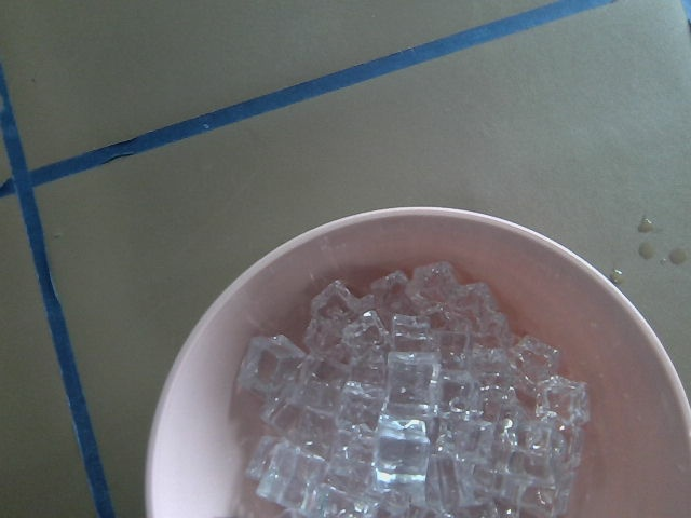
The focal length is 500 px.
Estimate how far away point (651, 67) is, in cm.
29.0
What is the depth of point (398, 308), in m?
0.248
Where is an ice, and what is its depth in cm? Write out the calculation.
Pixel: (272, 358)
Edge pixels: (255, 392), (283, 336)
Size in the image = √((283 - 255)² + (392 - 336)²) = 63 px
Real size ≈ 3.0 cm
Distance = focal length · real size / size in the image = 500 · 3.0 / 63 = 23.8 cm
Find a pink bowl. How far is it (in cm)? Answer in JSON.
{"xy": [555, 297], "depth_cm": 21.2}
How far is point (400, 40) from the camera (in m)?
0.296
